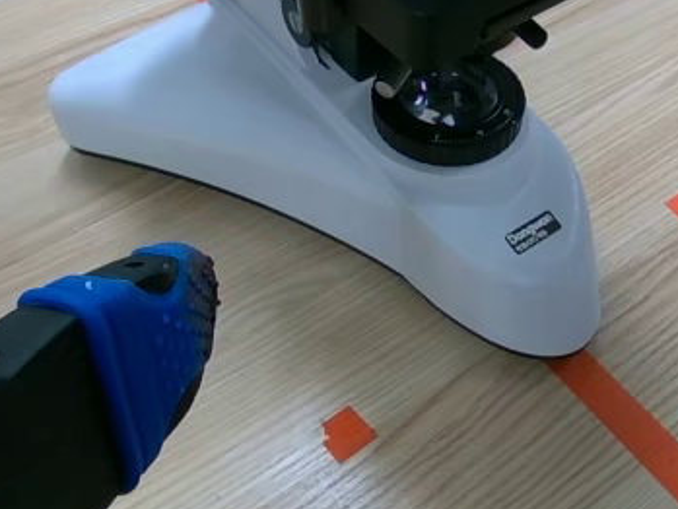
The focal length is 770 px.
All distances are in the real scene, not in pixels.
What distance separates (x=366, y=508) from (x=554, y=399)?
94 millimetres

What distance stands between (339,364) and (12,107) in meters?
0.259

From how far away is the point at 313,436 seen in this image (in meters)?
0.323

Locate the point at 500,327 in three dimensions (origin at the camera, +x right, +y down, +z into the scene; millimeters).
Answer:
(69, 31, 319)

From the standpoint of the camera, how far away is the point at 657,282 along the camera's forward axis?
35.9 centimetres

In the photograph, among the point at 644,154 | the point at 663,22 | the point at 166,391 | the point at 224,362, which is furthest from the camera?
the point at 663,22

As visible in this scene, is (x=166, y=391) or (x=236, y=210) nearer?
(x=166, y=391)

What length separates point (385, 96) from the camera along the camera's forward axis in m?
0.317

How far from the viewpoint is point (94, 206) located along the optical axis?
41.2 cm

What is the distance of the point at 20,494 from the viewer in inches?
3.34

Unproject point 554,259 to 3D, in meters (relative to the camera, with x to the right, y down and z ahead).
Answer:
(0.089, 0.002, 0.308)

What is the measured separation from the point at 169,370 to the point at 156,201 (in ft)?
1.024

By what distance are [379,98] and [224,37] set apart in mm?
106

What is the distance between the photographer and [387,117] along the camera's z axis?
31.4 cm

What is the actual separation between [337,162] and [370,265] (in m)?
0.064

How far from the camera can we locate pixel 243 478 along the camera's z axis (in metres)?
0.314

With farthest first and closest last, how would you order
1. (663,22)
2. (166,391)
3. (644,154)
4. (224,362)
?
(663,22) → (644,154) → (224,362) → (166,391)

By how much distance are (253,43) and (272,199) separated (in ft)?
0.242

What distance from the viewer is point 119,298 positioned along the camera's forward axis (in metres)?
0.099

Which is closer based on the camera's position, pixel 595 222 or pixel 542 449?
pixel 542 449

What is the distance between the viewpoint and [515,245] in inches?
12.11

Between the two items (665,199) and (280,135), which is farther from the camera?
(665,199)

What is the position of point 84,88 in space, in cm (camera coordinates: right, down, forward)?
(-12.7, -8.4, 40.3)
